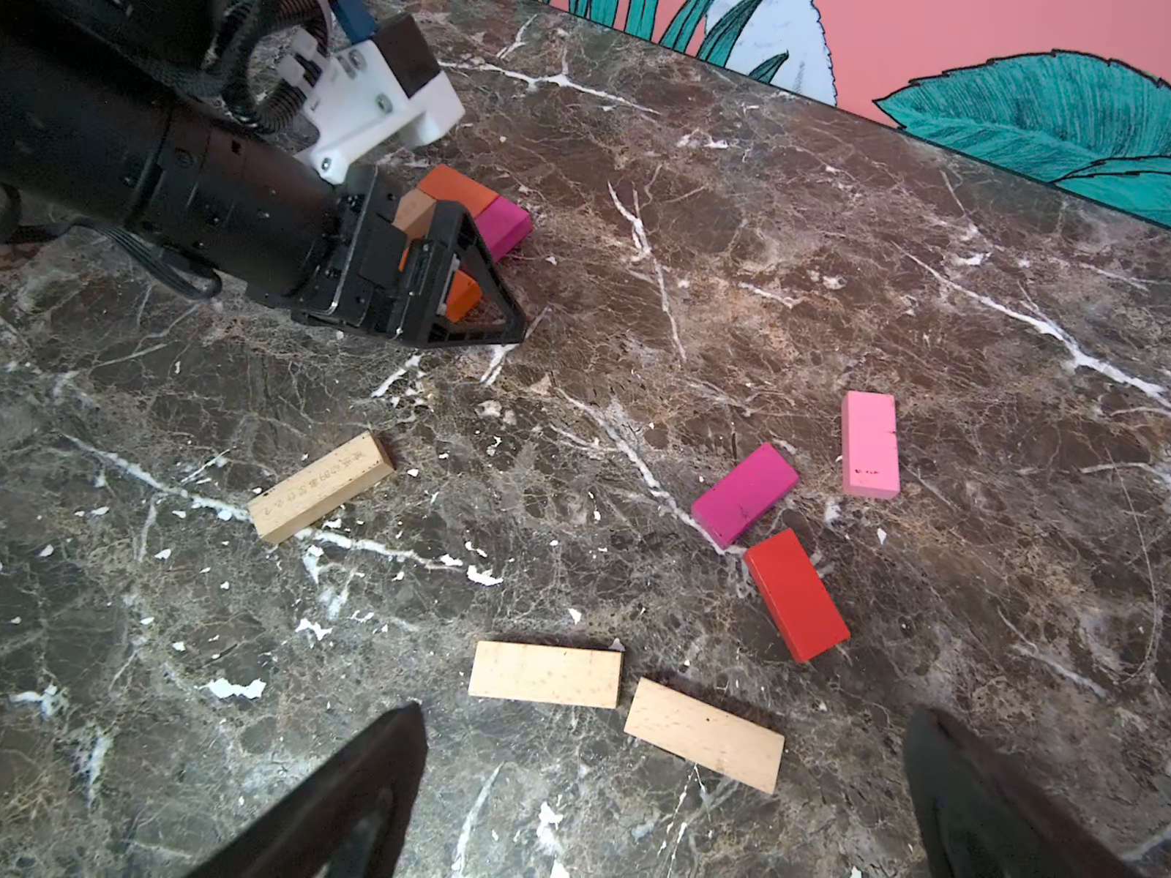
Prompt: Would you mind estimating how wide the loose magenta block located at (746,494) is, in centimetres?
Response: 3.0

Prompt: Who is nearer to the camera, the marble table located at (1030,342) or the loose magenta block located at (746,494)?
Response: loose magenta block

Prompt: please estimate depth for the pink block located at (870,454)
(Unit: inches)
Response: 11.6

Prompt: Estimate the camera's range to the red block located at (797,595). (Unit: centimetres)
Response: 26.4

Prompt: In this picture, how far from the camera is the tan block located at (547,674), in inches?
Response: 9.8

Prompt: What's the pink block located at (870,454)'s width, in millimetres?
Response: 34

